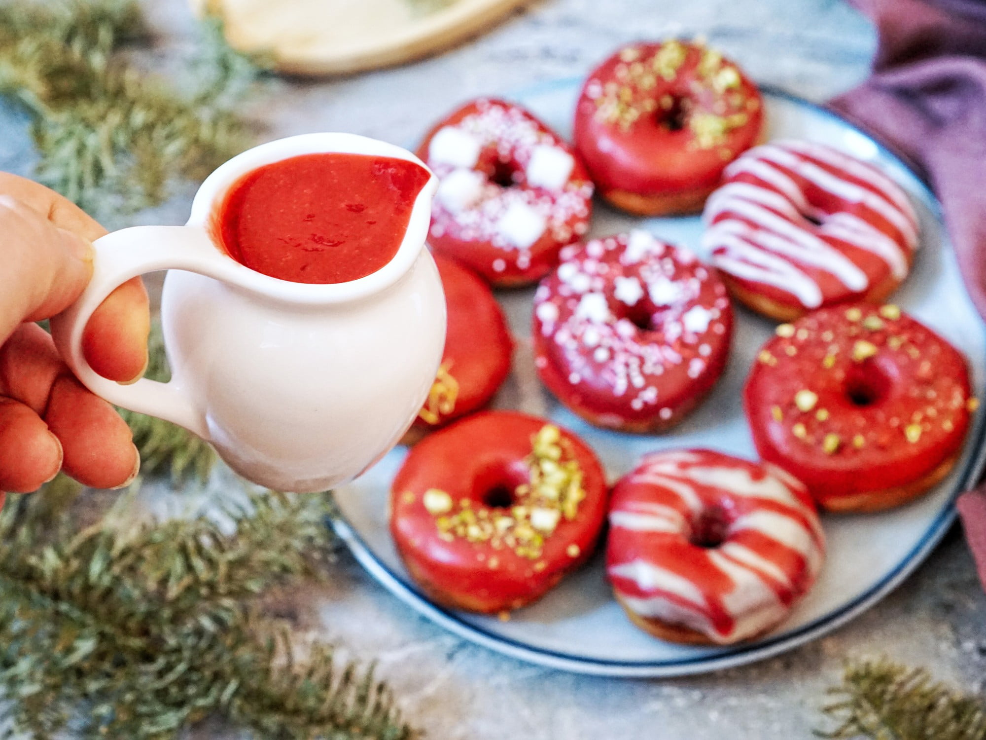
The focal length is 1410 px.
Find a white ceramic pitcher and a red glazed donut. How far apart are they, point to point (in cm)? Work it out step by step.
White ceramic pitcher: at (277, 337), depth ≈ 32.7 cm
Red glazed donut: at (860, 404), depth ≈ 51.0 cm
Offset in the image plane ≈ 18.4 cm
Depth offset = 51.0 − 32.7 = 18.3 cm
Straight-line distance = √(offset in the image plane² + depth offset²) = √(18.4² + 18.3²) = 26.0 cm
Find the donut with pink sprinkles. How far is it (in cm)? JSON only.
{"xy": [631, 330], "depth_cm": 52.4}
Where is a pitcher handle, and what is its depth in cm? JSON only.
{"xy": [114, 273], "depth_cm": 31.8}
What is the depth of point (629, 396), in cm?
51.2
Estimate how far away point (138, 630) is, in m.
0.45
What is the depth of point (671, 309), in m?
0.53
